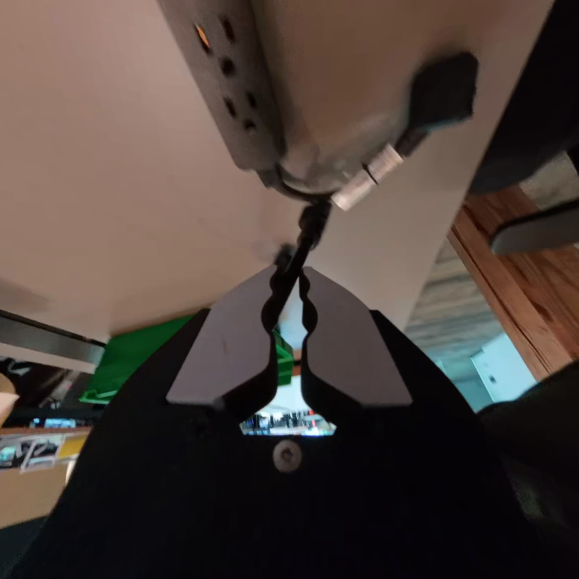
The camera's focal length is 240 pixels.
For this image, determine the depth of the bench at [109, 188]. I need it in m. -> That's 0.197 meters.
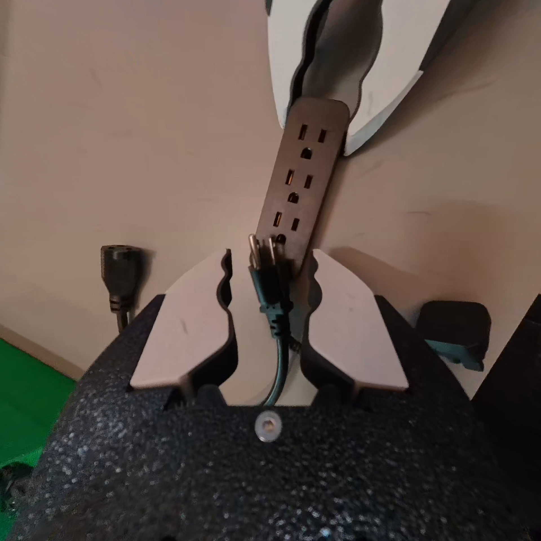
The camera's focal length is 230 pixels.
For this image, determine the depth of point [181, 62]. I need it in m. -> That's 0.188 meters.
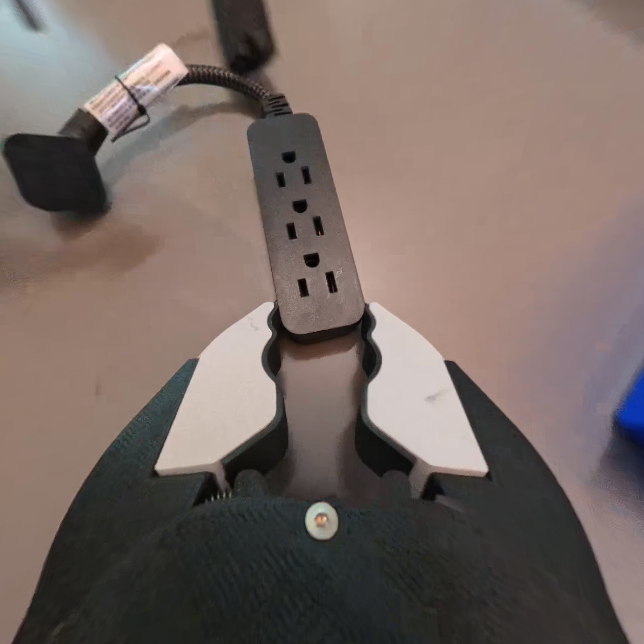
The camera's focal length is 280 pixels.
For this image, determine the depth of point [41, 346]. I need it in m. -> That's 0.145 meters.
